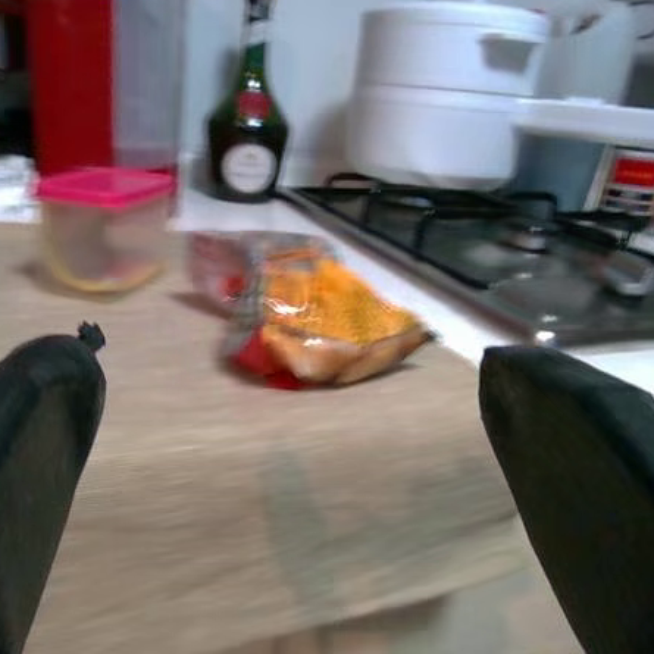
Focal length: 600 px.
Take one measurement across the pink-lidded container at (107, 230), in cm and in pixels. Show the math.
Real size ≈ 7.8 cm
Edges: (41, 230), (165, 230)
Apparent size = 165 - 41 = 124 px
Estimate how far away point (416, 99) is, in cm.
57.2
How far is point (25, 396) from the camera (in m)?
0.072
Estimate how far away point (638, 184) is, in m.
0.688
